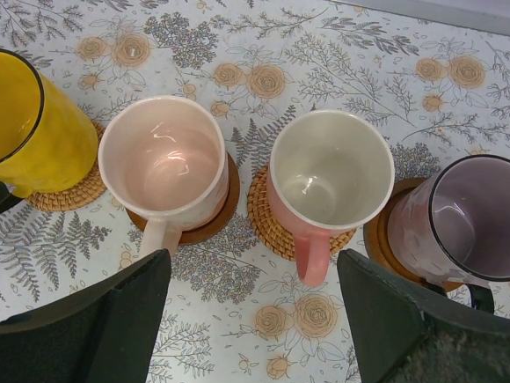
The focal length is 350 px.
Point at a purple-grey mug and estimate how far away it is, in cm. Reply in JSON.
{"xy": [462, 228], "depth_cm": 30.9}
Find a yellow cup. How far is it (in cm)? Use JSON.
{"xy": [34, 143], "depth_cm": 22.9}
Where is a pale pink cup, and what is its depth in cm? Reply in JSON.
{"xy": [331, 175], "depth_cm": 30.8}
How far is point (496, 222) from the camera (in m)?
0.278
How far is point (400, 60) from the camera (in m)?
0.365
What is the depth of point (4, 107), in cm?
27.7
